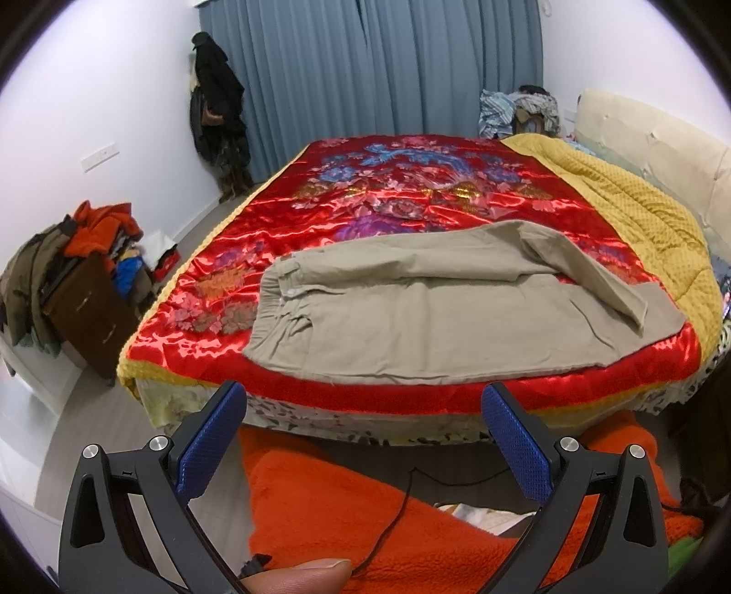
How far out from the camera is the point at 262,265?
60.4 cm

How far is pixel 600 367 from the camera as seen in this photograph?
1.029 feet

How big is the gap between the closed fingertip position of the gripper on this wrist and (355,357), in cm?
25.0

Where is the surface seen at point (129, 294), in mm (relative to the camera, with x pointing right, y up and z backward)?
(-1318, 40, -1185)

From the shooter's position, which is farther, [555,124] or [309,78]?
[309,78]

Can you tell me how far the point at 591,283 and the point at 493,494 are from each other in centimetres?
58.0

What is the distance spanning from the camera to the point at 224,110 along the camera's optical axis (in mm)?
1750

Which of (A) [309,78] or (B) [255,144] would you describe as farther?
(B) [255,144]

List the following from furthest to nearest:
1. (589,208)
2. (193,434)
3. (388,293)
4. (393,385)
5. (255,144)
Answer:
(255,144)
(589,208)
(388,293)
(393,385)
(193,434)

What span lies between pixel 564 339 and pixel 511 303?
116mm

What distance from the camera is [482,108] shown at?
6.101 feet

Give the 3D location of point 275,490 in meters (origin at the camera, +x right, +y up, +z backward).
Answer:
(-0.120, -0.260, -0.311)

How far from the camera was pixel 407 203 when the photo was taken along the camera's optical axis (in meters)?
0.74

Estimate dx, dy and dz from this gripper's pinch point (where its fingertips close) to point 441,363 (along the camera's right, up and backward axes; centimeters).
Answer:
(10.5, -4.6, -22.9)

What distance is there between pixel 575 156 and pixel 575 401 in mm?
1239

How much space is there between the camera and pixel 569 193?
78.3 centimetres

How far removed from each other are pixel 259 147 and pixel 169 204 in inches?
44.46

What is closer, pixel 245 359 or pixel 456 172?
pixel 245 359

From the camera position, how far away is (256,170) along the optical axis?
259.6cm

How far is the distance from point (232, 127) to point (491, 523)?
2.77m

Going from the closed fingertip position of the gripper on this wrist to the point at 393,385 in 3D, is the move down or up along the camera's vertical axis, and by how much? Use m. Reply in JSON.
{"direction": "down", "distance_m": 0.072}

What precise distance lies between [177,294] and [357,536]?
24.73 inches

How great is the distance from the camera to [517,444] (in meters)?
0.07

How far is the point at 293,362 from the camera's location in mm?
375

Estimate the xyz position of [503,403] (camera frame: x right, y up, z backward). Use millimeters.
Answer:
(53, -38, -92)

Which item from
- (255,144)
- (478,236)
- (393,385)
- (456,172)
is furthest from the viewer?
(255,144)

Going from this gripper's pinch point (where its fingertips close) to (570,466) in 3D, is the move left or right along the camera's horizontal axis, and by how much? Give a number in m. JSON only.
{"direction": "right", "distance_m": 0.059}
